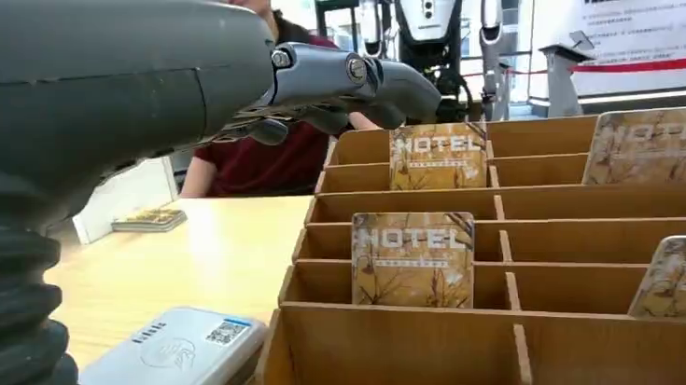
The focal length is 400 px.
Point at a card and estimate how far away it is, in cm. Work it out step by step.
Pixel: (412, 252)
Opposite edges: (352, 260), (472, 260)
Apparent size = 472 - 352 = 120 px
Physical size ≈ 5.3 cm
Depth = focal length × physical size / apparent size = 400 × 5.3 / 120 = 17.7 cm
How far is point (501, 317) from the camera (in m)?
0.150
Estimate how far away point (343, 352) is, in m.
0.175
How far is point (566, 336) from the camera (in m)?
0.146
